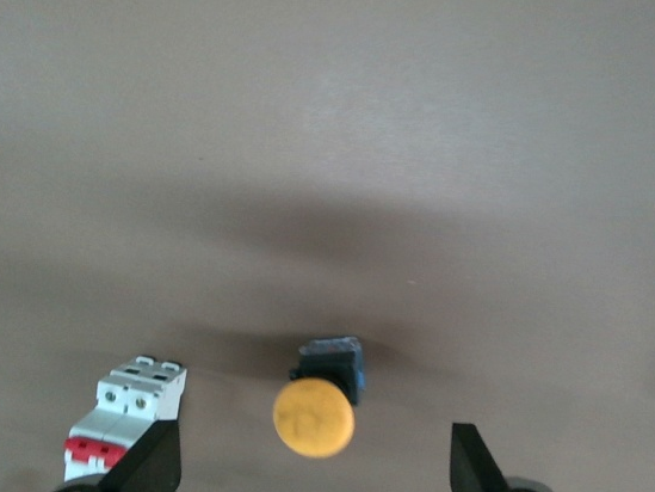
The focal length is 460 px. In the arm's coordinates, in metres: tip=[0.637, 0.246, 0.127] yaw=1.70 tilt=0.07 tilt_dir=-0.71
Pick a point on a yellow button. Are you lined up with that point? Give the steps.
Yellow button: pixel (314, 417)
Going straight down, the gripper lands at: (341, 328)
Offset right in the picture ≈ -0.008 m
Offset up in the picture ≈ -0.021 m
Picture right, in the arm's axes = (cos(yaw), sin(yaw)) = (cos(1.70), sin(1.70)) = (-0.129, 0.992)
Picture up, in the arm's axes = (-sin(yaw), cos(yaw)) = (-0.992, -0.129)
Move = offset right × picture right + offset up × picture up = -0.008 × (-0.129, 0.992) + (-0.021) × (-0.992, -0.129) = (0.022, -0.005) m
New position = tip + move = (0.637, 0.246) + (0.022, -0.005) = (0.659, 0.241) m
Distance to move = √(0.022² + (-0.005)²) = 0.023 m
Lined up (within 0.02 m)? 0.023 ≥ 0.02, so no
